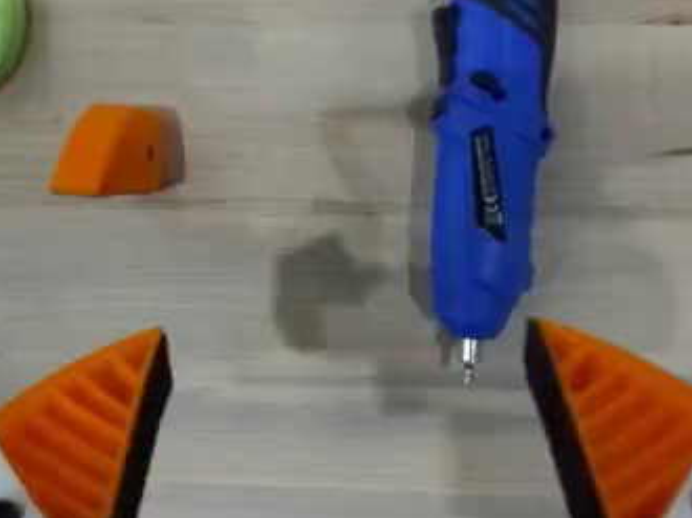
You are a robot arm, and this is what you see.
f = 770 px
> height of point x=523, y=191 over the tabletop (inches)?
1.5
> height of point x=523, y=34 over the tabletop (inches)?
1.4
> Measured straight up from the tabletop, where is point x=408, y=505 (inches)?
0.0
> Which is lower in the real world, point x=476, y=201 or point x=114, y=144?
point x=476, y=201
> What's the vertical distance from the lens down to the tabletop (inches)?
15.1
